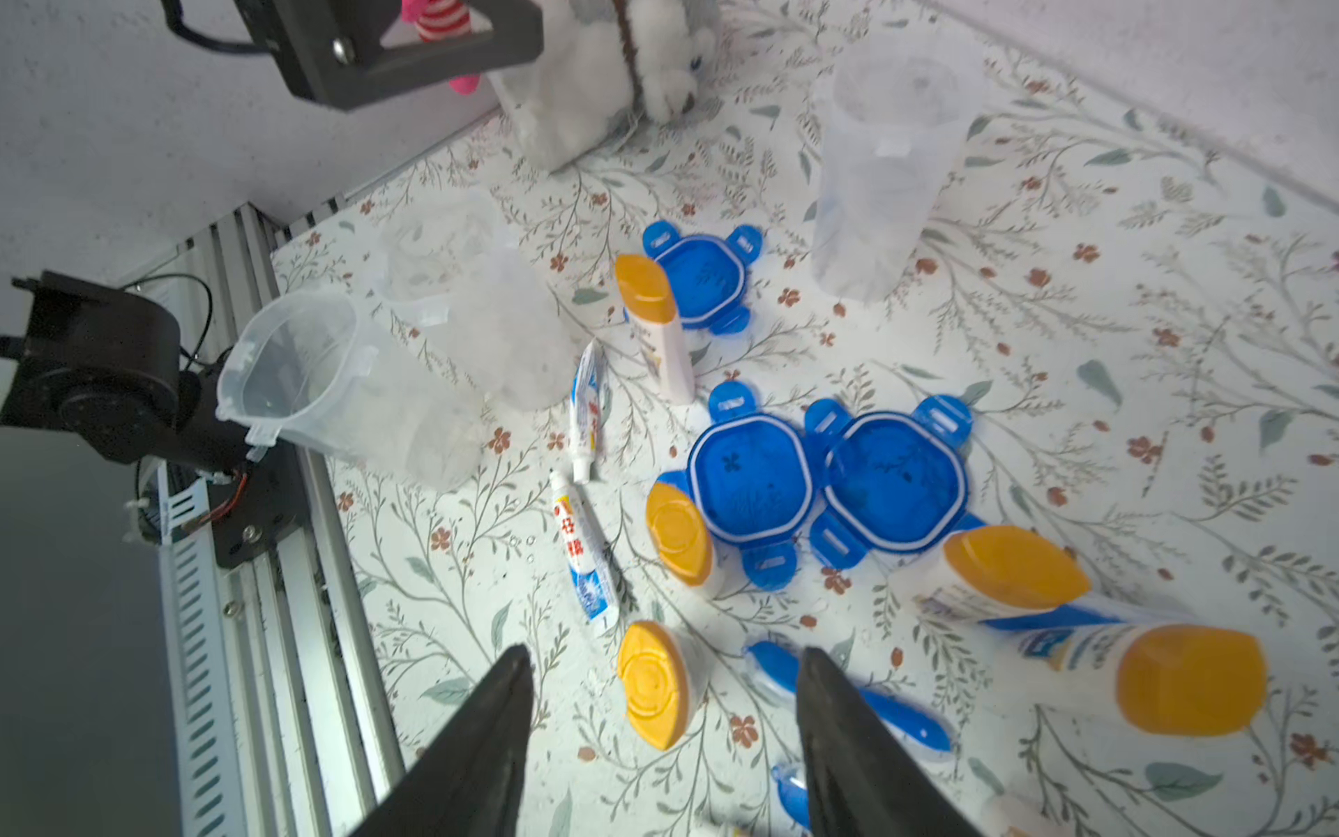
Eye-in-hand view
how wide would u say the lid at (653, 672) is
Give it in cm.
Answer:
Just about 2.4 cm.
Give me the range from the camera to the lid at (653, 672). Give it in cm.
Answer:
The depth is 17.6 cm.
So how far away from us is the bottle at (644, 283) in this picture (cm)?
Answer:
25.2 cm.
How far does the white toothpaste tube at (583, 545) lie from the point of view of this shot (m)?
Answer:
0.306 m or so.
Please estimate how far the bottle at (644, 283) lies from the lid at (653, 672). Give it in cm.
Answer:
Somewhere around 17.3 cm.
